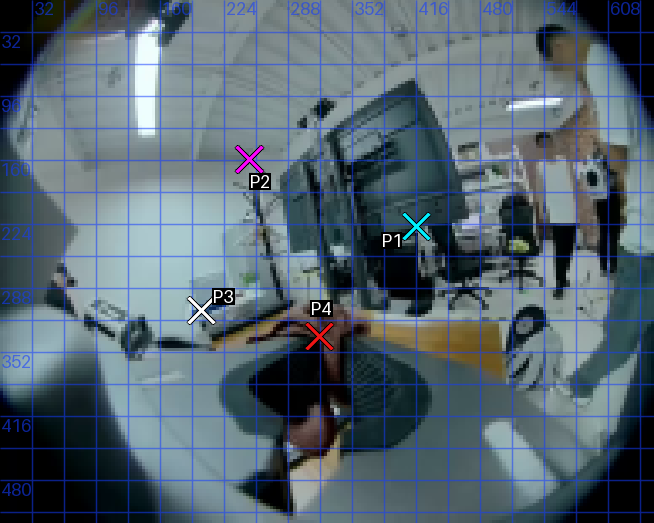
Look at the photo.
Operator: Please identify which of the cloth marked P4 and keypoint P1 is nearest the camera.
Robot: the cloth marked P4
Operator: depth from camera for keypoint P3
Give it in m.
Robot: 0.83 meters
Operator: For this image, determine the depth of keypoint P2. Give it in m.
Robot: 2.19 meters
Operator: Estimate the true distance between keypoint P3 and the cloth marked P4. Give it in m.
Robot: 1.16 meters
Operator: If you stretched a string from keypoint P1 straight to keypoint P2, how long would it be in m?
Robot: 2.85 meters
